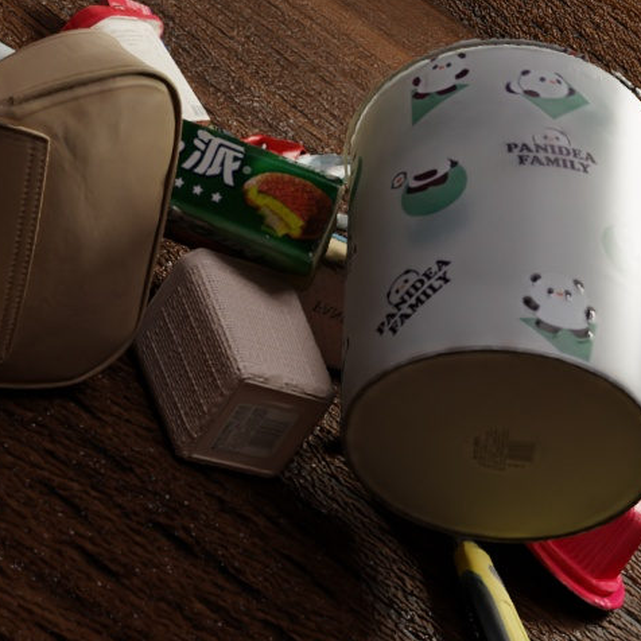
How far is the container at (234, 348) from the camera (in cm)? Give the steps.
Edge pixels: (234, 258), (235, 470)
Real size ~ 13.4 cm
Apparent size = sqrt((235 - 234)**2 + (470 - 258)**2) = 212 px
Focal length ~ 1240 px
Distance = focal length * real size / apparent size = 1240 * 13.4 / 212 = 78.4 cm
